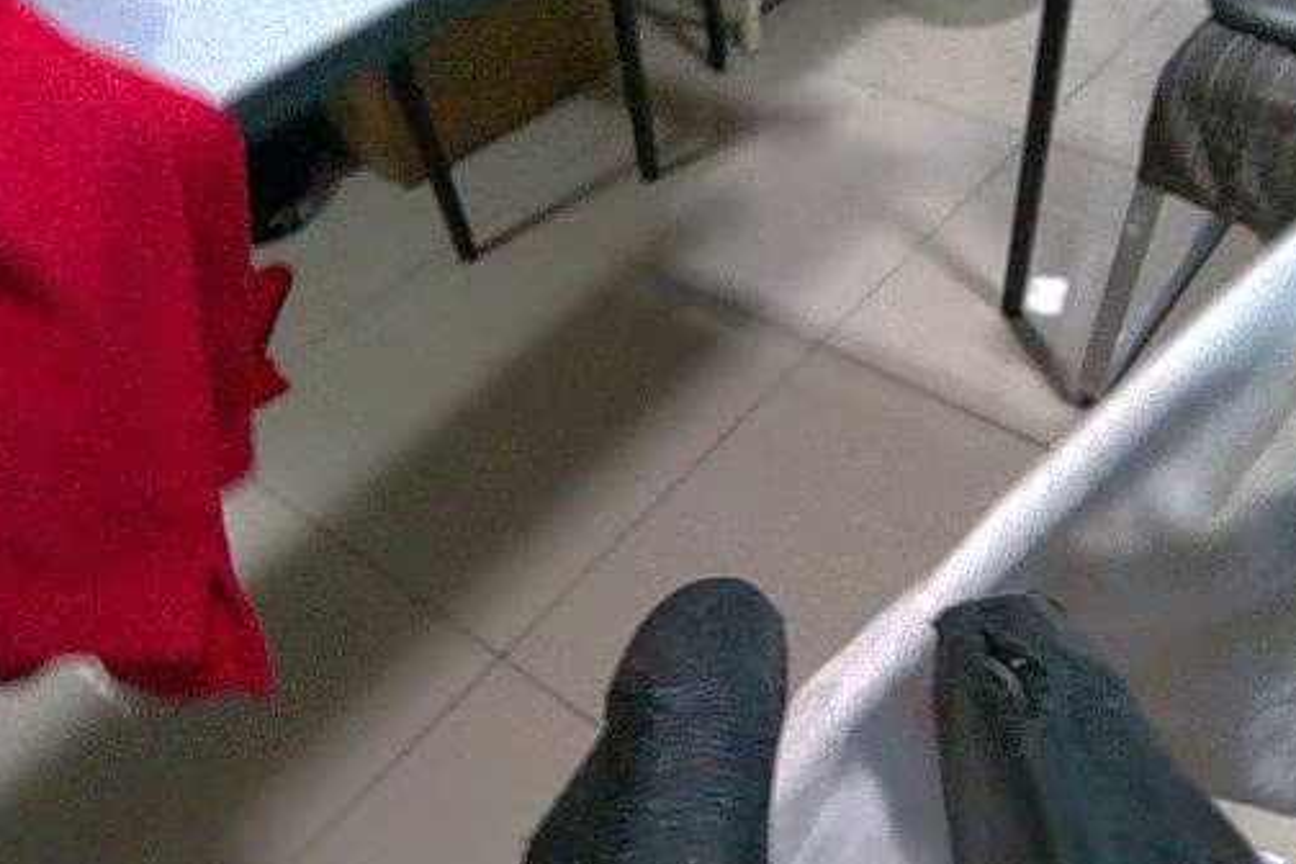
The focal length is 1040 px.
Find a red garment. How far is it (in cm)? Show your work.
Pixel: (104, 309)
Opposite edges: (111, 63), (111, 669)
Size in pixels = 669 − 63 = 606 px
Physical size ≈ 18.7 cm
Depth = focal length × physical size ÷ size in pixels = 1040 × 18.7 ÷ 606 = 32.1 cm
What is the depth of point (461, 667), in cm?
106.0
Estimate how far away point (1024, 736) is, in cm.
7.1
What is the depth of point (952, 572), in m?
0.10
